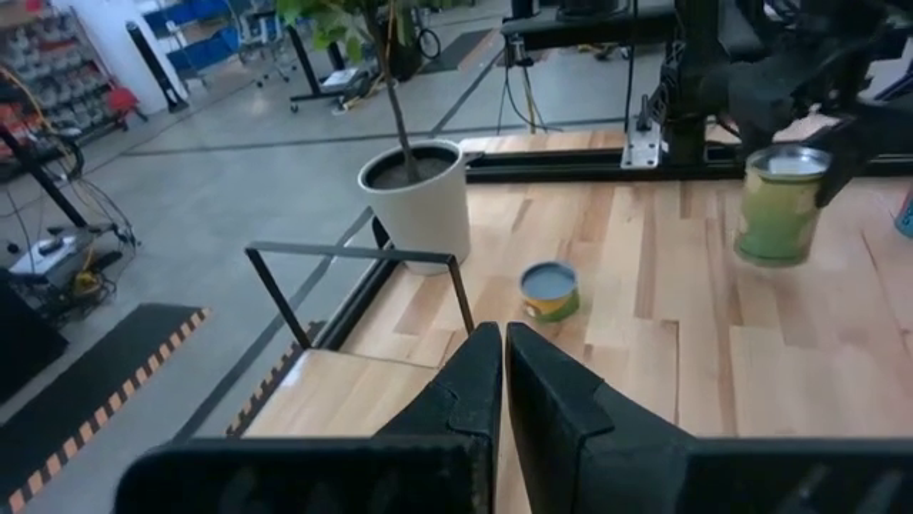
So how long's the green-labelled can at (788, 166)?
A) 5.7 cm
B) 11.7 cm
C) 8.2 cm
B
